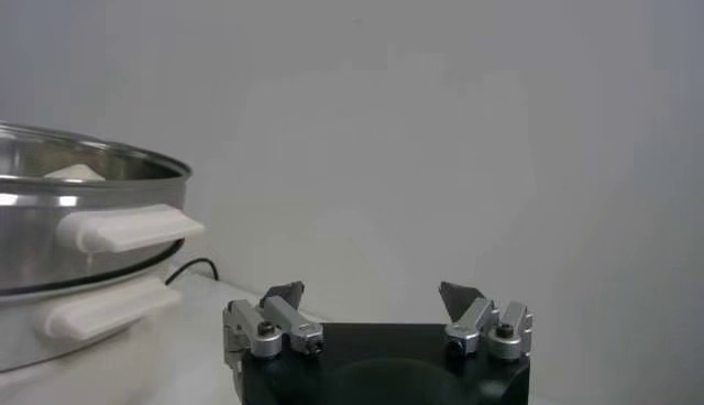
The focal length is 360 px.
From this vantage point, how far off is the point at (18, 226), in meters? roughly 0.209m
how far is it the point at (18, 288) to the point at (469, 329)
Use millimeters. roughly 262mm
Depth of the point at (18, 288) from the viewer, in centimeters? roughly 21.8cm
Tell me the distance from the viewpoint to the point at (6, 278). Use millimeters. roughly 212mm
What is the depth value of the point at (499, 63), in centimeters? roughly 48.4cm
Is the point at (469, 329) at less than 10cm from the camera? no
